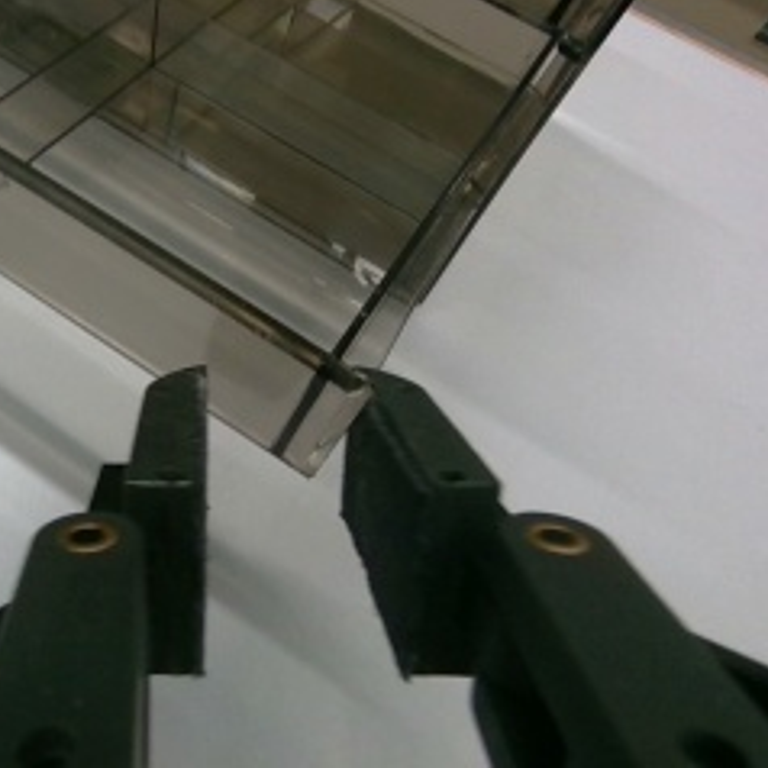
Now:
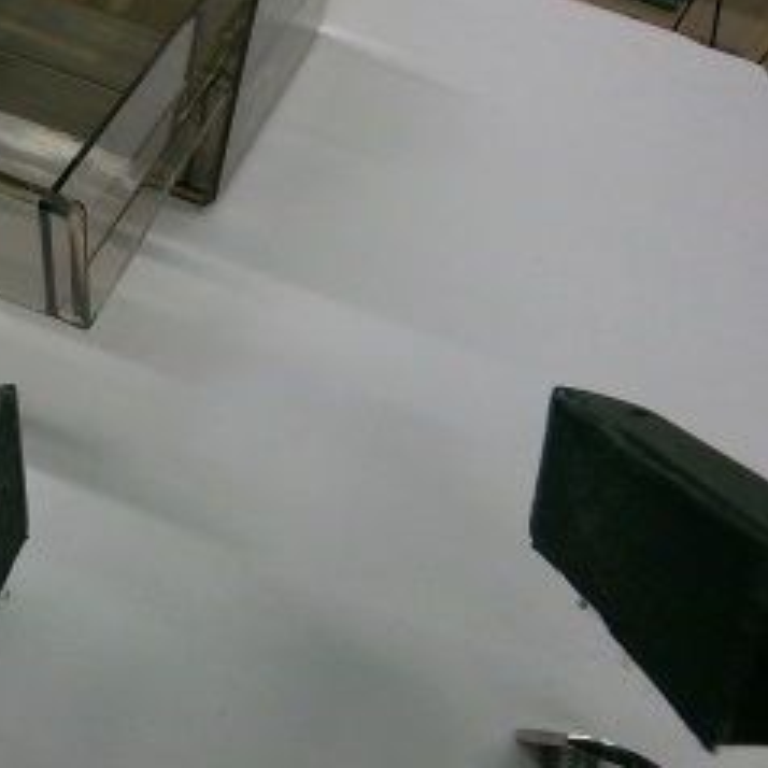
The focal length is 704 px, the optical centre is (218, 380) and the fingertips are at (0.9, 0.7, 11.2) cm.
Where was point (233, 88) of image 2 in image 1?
[480, 203]
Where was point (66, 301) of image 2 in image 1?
[299, 449]
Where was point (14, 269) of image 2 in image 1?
[254, 407]
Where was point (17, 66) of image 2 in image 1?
[221, 116]
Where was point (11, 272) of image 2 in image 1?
[250, 408]
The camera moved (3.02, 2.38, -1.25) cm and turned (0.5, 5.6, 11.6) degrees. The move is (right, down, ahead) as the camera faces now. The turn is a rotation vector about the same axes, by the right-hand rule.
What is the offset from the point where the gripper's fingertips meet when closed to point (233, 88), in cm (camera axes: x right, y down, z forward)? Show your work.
Same point in image 1: (480, 203)
Lens distortion: small
Corrected for the turn = (480, 203) rotated by (-0.5, -5.6, -11.6) degrees = (366, 174)
Parallax in x = 366 - 233 = 133 px
Pixels from centre = 366 - 218 = 148 px
Depth = (focal length * move right - pixels from centre * move ahead) / parallax = (704 * 3.02 - 148 * (-1.25)) / 133 = (2126.08 - (-185)) / 133 = 2311.08 / 133 = 17.4 cm
Right of the camera = (x - centre x) * depth / focal length = (233 - 218) * 17.4 / 704 = 0.4 cm
Down from the camera = (y - centre y) * depth / focal length = (88 - 380) * 17.4 / 704 = -7.2 cm
From the fingertips = (right, down, depth) - fingertips = (0.4, -7.2, 17.4) - (0.9, 0.7, 11.2) = (-0.5, -7.9, 6.2) cm
If I closed now, would that point be between the fingertips? no
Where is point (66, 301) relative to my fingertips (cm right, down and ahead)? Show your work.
Same point in image 1: (299, 449)
Lens distortion: small
Corrected for the turn = (299, 449) rotated by (-0.5, -5.6, -11.6) degrees = (243, 444)
Parallax in x = 243 - 66 = 177 px
Pixels from centre = 243 - 218 = 25 px
Depth = (focal length * move right - pixels from centre * move ahead) / parallax = (704 * 3.02 - 25 * (-1.25)) / 177 = (2126.08 - (-31.25)) / 177 = 2157.33 / 177 = 12.2 cm
Right of the camera = (x - centre x) * depth / focal length = (66 - 218) * 12.2 / 704 = -2.6 cm
Down from the camera = (y - centre y) * depth / focal length = (301 - 380) * 12.2 / 704 = -1.4 cm
From the fingertips = (right, down, depth) - fingertips = (-2.6, -1.4, 12.2) - (0.9, 0.7, 11.2) = (-3.5, -2.1, 1.0) cm
If I closed now, would that point be between the fingertips? no
